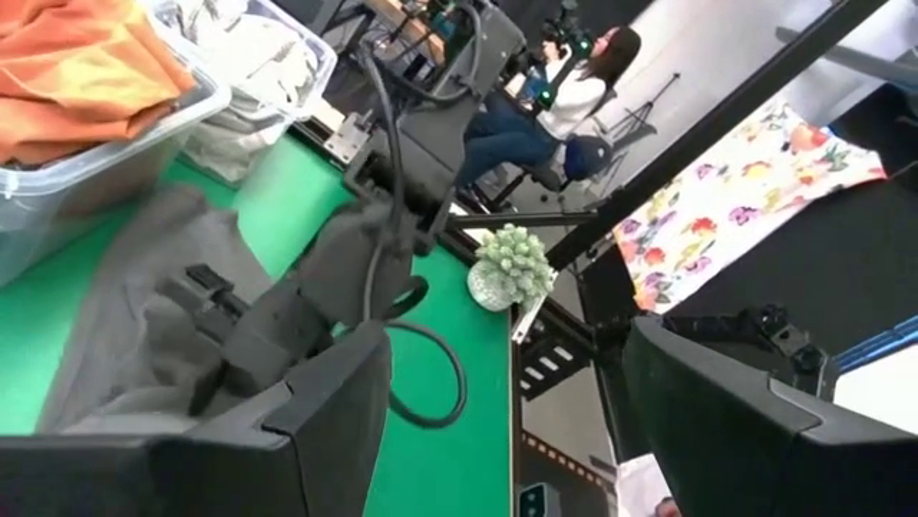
Prompt: The rust-orange towel @ <93, 78> would linger in the frame longest under a pan in which direction, left or right? Return JSON.
Response: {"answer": "left"}

Prompt: Would the part of the rust-orange towel @ <93, 78> be in the half of this photo touching the neighbouring image if the neighbour went on the left? Return JSON.
Response: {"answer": "yes"}

